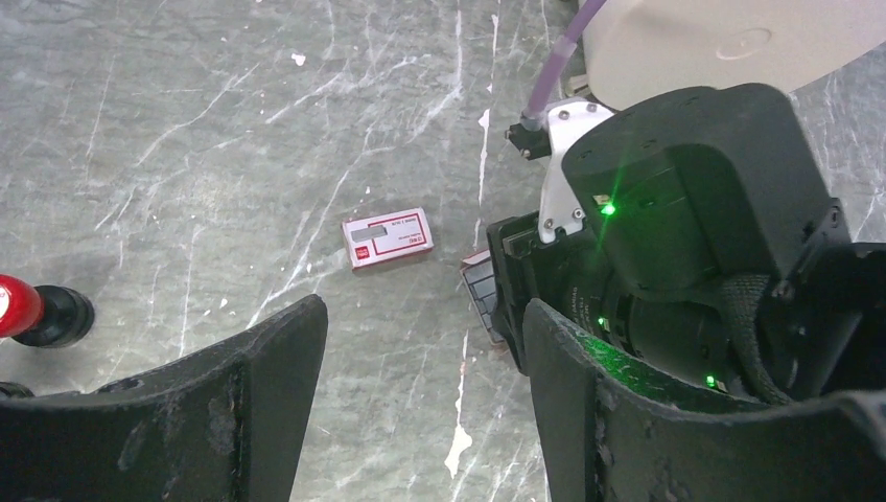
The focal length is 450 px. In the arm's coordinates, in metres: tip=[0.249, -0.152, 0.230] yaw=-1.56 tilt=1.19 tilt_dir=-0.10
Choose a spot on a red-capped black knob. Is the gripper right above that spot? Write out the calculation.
Red-capped black knob: pixel (32, 310)
Spot straight below the gripper: (354, 352)
Error right in the image ≈ -0.191 m
Error up in the image ≈ 0.014 m
Image right, in the arm's axes = (cos(yaw), sin(yaw)) = (cos(-1.56), sin(-1.56)) = (0.011, -1.000)
Image up, in the arm's axes = (-sin(yaw), cos(yaw)) = (1.000, 0.011)
Move = error right * image right + error up * image up = -0.191 * (0.011, -1.000) + 0.014 * (1.000, 0.011) = (0.012, 0.191) m
Target = tip + move = (0.249, -0.152) + (0.012, 0.191) = (0.261, 0.039) m
Length of the move = sqrt(0.012^2 + 0.191^2) = 0.191 m
Lined up (within 0.02 m)? 0.191 >= 0.02, so no
